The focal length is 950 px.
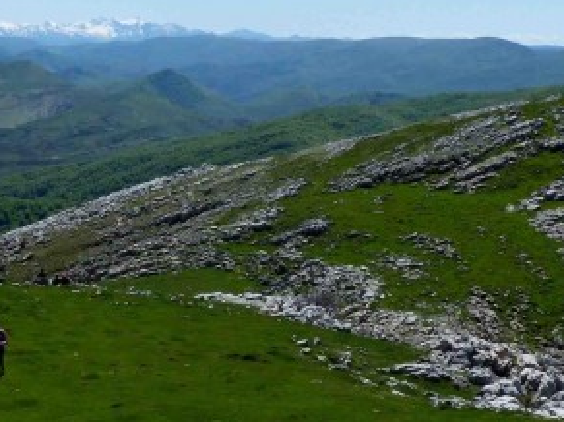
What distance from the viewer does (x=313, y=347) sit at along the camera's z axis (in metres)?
73.9

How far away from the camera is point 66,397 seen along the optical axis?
5672 cm

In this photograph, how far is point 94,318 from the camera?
78079 mm

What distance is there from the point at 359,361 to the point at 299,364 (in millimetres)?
5127

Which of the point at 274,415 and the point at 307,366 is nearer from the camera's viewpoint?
the point at 274,415

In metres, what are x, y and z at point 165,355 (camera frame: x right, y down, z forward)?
(-8.60, 10.62, 69.57)

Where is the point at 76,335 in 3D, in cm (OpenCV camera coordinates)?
(-1588, 974, 7232)

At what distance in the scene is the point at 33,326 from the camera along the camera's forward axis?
241ft

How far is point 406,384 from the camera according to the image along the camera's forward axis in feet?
215

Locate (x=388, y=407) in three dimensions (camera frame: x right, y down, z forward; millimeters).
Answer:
(6005, 11493, 57708)

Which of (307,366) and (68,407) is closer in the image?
(68,407)

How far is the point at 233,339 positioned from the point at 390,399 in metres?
18.6

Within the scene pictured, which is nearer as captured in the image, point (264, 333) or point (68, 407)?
point (68, 407)

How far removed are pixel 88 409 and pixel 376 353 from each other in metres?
26.9

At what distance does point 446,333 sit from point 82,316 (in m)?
30.7

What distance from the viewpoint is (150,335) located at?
74.9m

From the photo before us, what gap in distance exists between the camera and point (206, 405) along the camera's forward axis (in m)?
56.5

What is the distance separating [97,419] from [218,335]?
24214 millimetres

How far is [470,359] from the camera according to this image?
71.1m

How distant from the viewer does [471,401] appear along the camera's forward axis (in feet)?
204

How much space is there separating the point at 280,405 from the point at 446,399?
11.0 m
